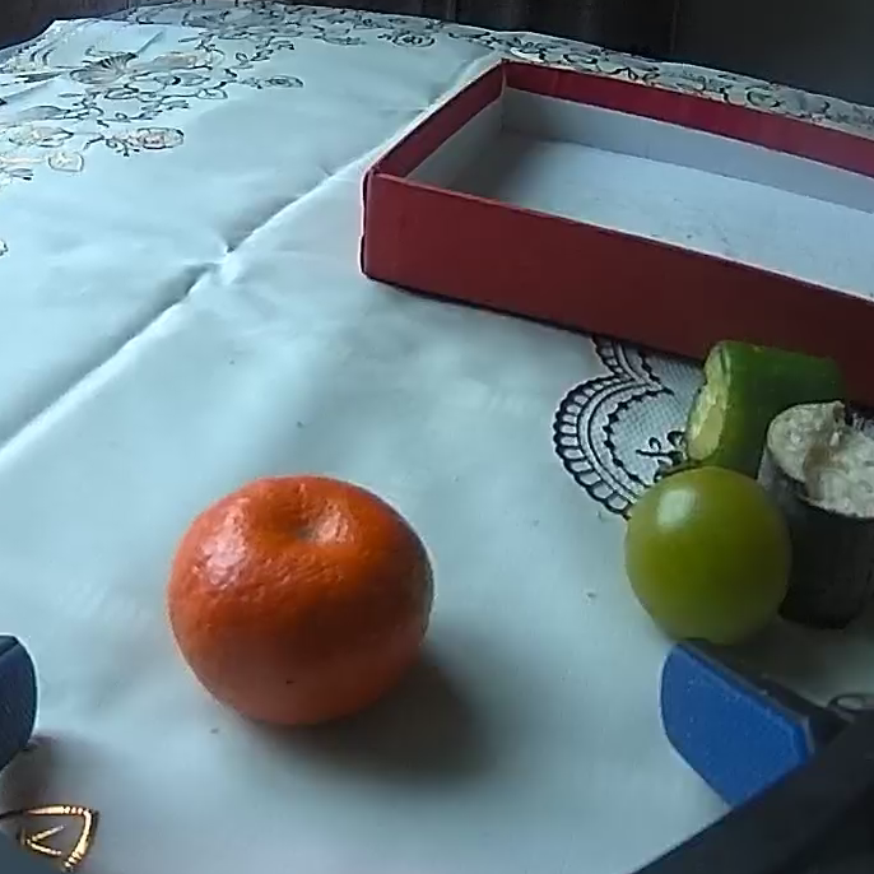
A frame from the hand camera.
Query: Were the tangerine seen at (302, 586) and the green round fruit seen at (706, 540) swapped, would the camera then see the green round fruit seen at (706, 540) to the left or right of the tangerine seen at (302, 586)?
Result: Left
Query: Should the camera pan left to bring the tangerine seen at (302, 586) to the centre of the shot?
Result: Yes
